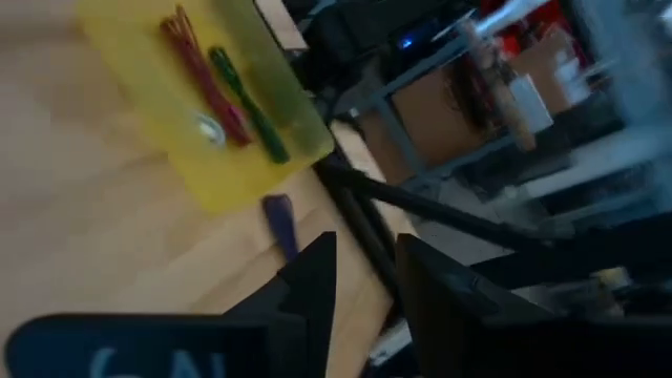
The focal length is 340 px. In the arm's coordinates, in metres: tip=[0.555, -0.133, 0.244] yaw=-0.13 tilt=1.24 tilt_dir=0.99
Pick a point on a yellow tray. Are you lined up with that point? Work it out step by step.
Yellow tray: pixel (127, 43)
Going straight down, the gripper lands at: (74, 357)
Gap right in the image ≈ -0.080 m (as if seen from straight overhead; perspective puts the point's pixel right of the landing spot)
Gap up in the image ≈ 0.245 m
Image right, in the arm's axes = (cos(yaw), sin(yaw)) = (cos(-0.13), sin(-0.13)) = (0.992, -0.130)
Image up, in the arm's axes = (-sin(yaw), cos(yaw)) = (0.130, 0.992)
Move = gap right × image right + gap up × image up = -0.080 × (0.992, -0.130) + 0.245 × (0.130, 0.992) = (-0.048, 0.253) m
New position = tip + move = (0.555, -0.133) + (-0.048, 0.253) = (0.507, 0.120) m
Distance to move = √((-0.048)² + 0.253²) = 0.258 m
Lined up (within 0.02 m)? 0.258 ≥ 0.02, so no
